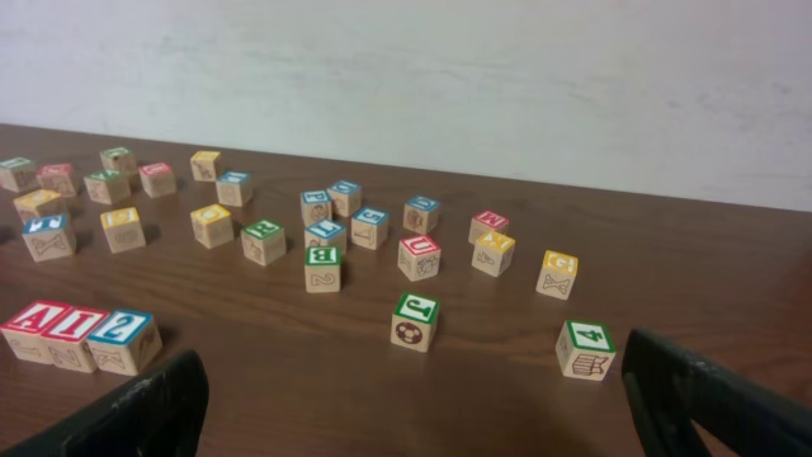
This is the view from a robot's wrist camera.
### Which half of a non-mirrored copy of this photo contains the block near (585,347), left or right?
Right

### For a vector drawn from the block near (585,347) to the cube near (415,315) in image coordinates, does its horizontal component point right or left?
Left

